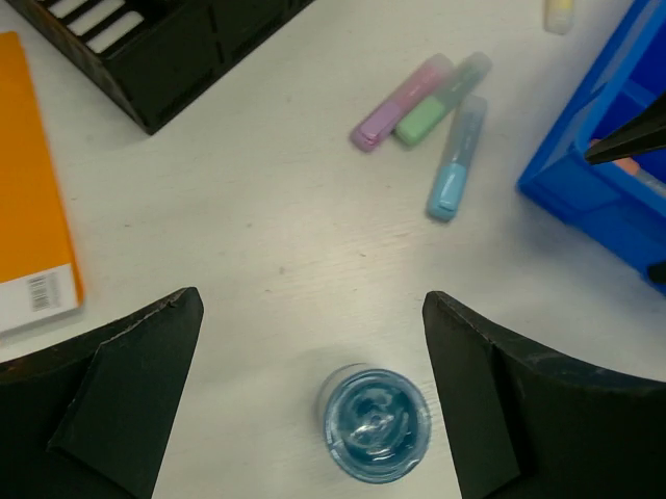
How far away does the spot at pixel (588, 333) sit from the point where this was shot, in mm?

~336 millimetres

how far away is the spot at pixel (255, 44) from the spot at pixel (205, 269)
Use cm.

~20.4 centimetres

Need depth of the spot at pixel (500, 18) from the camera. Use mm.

~395 millimetres

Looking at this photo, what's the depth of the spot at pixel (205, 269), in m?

~0.318 metres

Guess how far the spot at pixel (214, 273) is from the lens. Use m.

~0.318 metres

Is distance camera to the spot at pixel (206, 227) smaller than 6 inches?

No

